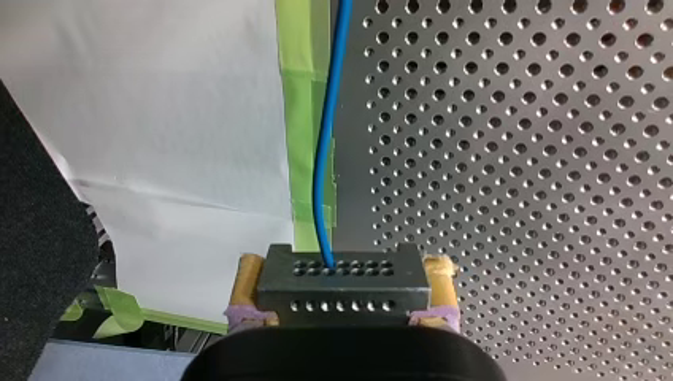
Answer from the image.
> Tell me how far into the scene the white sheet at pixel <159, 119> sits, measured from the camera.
Estimated at 17.6 inches.
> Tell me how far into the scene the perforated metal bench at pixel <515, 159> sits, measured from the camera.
Estimated at 14.2 inches.
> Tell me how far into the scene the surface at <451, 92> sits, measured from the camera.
Estimated at 13.5 inches.
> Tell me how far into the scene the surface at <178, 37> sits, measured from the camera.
Estimated at 15.0 inches.
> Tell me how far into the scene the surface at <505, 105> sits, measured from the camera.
Estimated at 13.3 inches.
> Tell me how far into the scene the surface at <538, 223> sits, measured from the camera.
Estimated at 15.3 inches.
